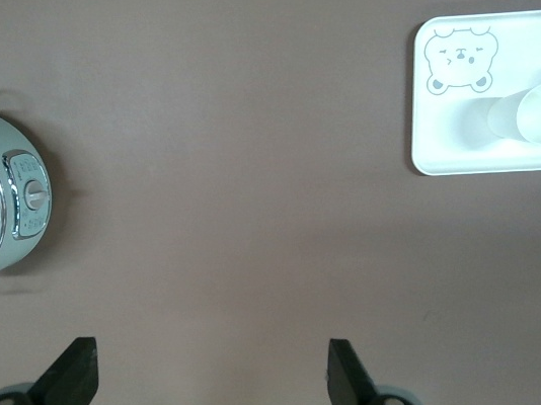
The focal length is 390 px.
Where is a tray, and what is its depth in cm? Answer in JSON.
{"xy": [473, 60], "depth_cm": 55.8}
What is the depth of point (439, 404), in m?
0.66
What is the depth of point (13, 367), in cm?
67.6
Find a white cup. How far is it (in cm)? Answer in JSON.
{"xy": [525, 115], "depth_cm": 50.3}
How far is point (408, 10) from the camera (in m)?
0.55
